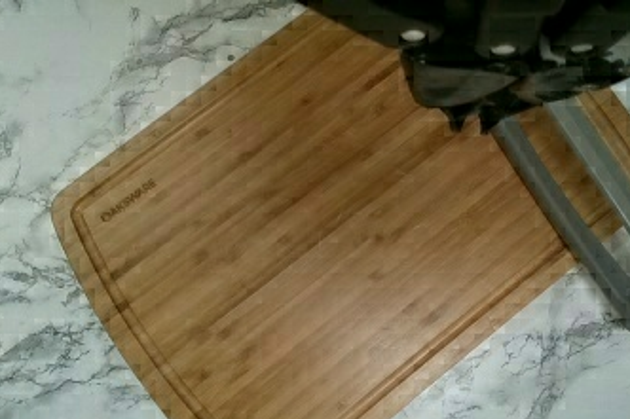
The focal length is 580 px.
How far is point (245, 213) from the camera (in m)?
0.456
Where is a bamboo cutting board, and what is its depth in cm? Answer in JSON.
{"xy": [338, 266], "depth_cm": 44.8}
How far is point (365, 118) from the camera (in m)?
0.466
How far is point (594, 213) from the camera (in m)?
0.451
